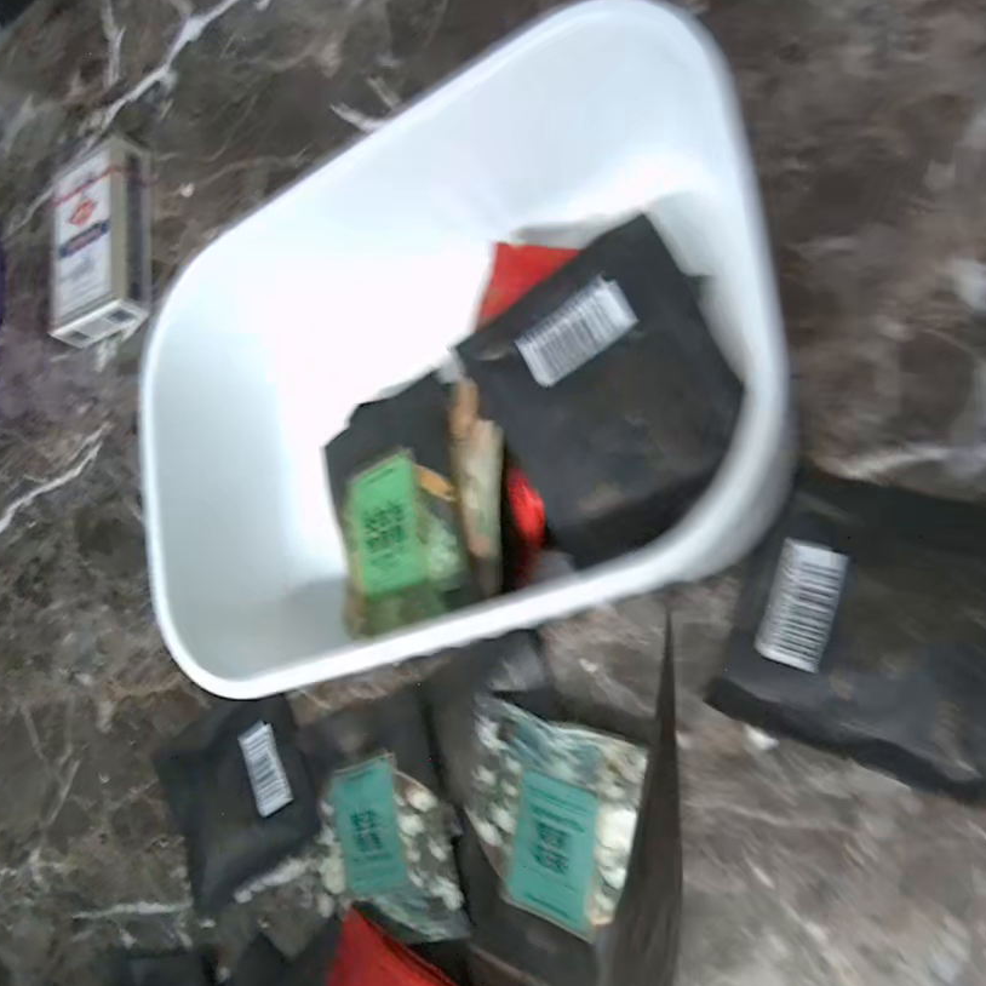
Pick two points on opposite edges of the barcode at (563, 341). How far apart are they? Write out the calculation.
True size ≈ 3.8 cm
Edge pixels: (529, 367), (624, 296)
Apparent size = √((624 - 529)² + (367 - 296)²) = 119 px
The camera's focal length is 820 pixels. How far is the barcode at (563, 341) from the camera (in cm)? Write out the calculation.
Distance from the camera = focal length × true size / apparent size = 820 × 3.8 / 119 = 26.2 cm
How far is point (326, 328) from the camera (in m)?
0.348
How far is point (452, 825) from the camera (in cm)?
31.0
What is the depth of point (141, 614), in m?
0.416
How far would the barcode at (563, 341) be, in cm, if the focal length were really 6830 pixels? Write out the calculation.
Distance from the camera = focal length × true size / apparent size = 6830 × 3.8 / 119 = 218.1 cm
